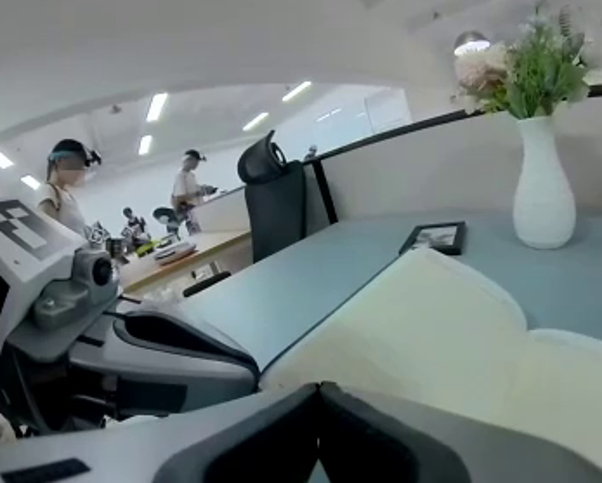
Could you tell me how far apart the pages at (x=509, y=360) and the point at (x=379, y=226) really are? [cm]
56.4 cm
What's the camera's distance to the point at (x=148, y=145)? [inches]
182.8 in
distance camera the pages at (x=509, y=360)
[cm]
16.7 cm
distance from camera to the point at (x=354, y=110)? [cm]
518.5 cm
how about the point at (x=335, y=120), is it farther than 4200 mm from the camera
Yep
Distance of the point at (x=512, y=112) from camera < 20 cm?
Nope
